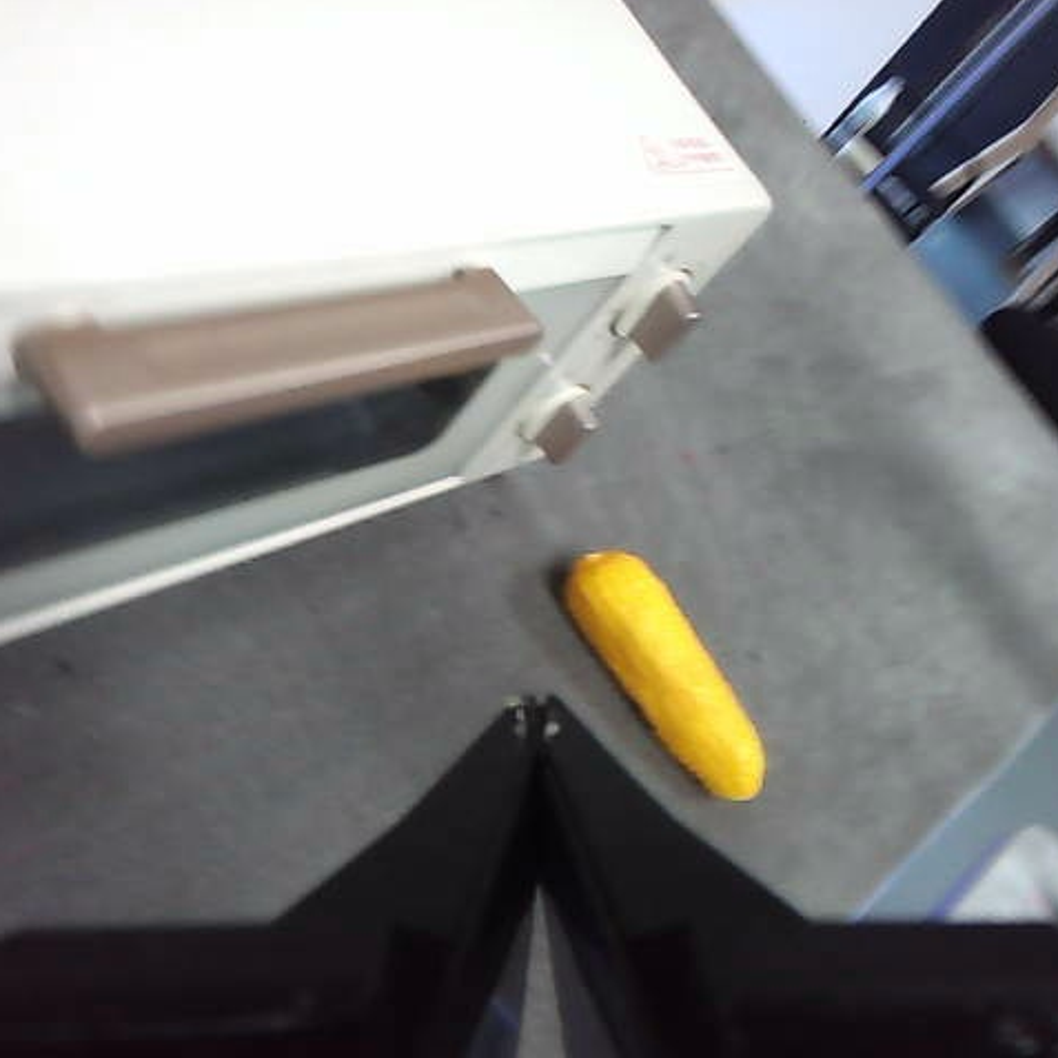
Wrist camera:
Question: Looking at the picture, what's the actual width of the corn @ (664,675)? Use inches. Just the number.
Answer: 1.7

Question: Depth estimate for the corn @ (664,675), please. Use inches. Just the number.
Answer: 18.6

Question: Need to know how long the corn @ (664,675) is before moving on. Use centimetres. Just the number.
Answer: 14.2

